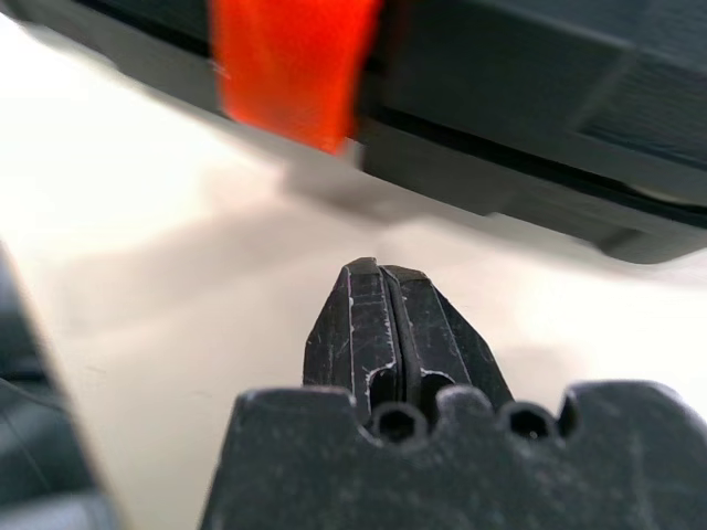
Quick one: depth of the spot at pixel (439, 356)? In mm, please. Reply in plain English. The distance between the lens and the spot at pixel (439, 356) is 64 millimeters.
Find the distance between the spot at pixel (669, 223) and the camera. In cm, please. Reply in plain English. Measured from the camera, the spot at pixel (669, 223) is 9.3 centimeters away.
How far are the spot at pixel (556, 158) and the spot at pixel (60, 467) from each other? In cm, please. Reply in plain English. A string stretched from the spot at pixel (556, 158) to the spot at pixel (60, 467) would measure 12.0 centimeters.
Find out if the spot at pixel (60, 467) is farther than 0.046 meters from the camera Yes
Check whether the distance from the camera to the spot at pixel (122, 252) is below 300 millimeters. Yes
